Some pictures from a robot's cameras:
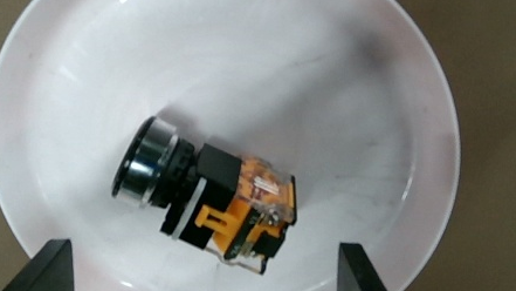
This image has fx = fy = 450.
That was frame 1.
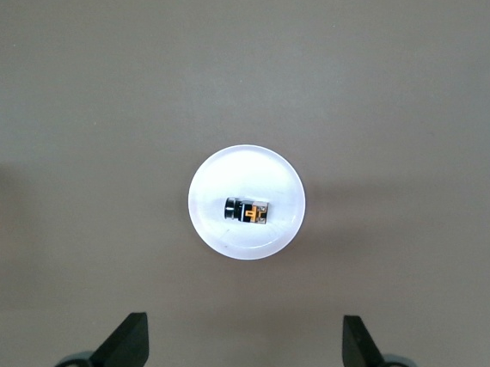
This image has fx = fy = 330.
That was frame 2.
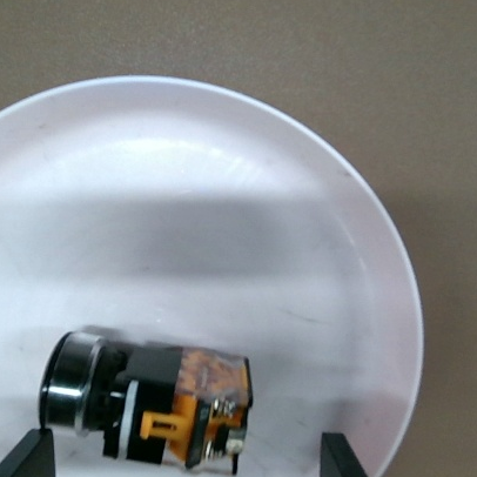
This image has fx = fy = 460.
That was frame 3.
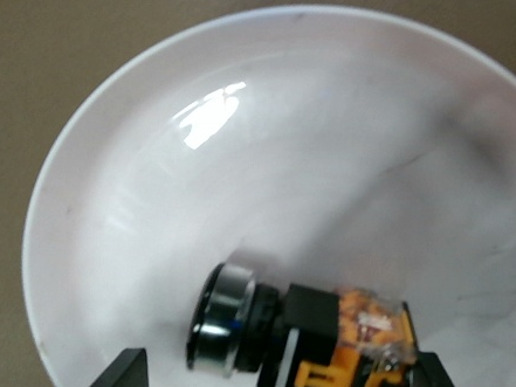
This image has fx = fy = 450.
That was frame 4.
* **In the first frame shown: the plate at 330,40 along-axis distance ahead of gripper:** 0.020 metres
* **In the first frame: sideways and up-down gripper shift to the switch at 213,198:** Right by 0.002 metres; up by 0.020 metres
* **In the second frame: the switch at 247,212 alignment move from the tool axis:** Left by 0.021 metres; up by 0.004 metres
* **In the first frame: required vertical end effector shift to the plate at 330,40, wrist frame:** Up by 0.077 metres
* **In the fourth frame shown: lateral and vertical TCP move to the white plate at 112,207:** Left by 0.058 metres; up by 0.057 metres
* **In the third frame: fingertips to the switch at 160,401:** 0.033 metres
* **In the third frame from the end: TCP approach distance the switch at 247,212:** 0.352 metres
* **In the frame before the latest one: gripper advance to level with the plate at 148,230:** 0.007 metres
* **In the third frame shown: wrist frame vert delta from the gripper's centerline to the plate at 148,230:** Up by 0.076 metres
